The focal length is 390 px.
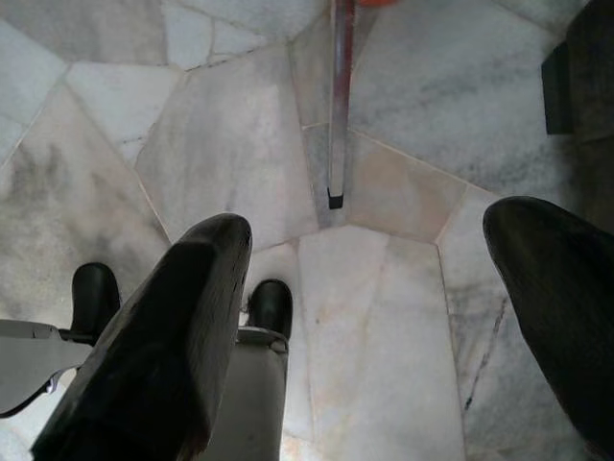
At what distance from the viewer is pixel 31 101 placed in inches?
24.74

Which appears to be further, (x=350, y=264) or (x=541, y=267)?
(x=350, y=264)

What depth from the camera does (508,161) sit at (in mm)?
641

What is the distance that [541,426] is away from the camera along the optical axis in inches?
25.72

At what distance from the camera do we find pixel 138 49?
0.63 m

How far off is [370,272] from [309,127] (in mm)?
258

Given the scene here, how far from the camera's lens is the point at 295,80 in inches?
24.93

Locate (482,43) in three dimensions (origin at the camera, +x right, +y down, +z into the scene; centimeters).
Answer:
(28.9, -30.2, 63.8)

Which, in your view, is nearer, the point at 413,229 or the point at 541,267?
the point at 541,267

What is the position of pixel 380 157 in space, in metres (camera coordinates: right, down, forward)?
(0.121, -0.114, 0.637)

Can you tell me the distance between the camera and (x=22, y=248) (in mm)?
629

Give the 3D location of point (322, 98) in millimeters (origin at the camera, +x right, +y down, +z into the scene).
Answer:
(27, -209, 634)

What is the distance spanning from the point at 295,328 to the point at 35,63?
0.60m

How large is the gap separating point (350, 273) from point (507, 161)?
0.32 meters

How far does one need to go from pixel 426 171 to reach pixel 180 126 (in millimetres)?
409

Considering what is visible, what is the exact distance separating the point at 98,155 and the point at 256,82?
28.4 cm

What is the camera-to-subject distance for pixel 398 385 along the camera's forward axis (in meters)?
0.65

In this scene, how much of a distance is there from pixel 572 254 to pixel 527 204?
0.02m

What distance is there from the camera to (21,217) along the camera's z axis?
62.8 centimetres

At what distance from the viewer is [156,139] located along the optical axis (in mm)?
634
